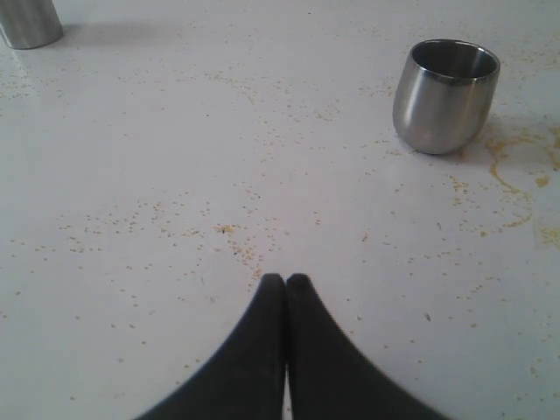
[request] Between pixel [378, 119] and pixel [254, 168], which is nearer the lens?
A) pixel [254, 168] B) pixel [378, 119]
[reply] A
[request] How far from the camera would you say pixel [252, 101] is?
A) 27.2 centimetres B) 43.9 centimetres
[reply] B
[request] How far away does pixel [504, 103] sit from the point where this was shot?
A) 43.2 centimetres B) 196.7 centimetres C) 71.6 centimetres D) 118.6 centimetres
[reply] A
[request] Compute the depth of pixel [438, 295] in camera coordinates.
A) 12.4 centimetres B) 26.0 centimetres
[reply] B
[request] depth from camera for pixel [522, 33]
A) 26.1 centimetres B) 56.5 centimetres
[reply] B
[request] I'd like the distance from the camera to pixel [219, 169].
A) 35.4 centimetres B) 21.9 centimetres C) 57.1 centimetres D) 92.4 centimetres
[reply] A
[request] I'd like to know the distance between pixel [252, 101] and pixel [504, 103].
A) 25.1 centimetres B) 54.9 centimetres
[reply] A
